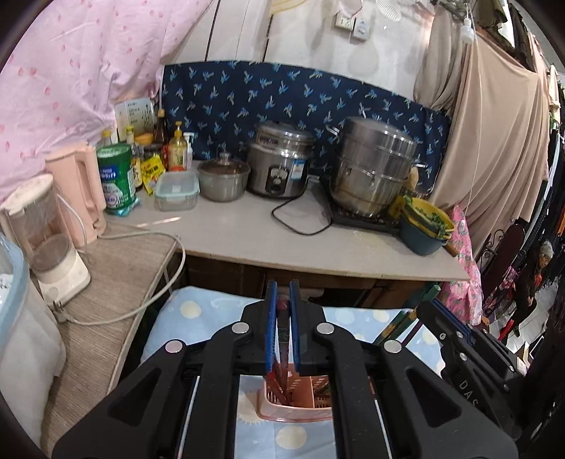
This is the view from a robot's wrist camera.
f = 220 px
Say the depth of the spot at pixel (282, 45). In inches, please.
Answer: The z-distance from the camera to the spot at pixel (282, 45) is 29.7 in.
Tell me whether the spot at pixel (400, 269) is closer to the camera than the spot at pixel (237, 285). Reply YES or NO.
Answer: YES
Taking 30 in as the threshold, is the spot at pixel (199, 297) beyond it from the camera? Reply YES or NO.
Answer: NO
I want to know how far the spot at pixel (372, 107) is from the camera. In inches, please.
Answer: From the lens, the spot at pixel (372, 107) is about 32.4 in away.
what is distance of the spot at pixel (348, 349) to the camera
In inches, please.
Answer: The camera depth at the spot at pixel (348, 349) is 2.4 in.
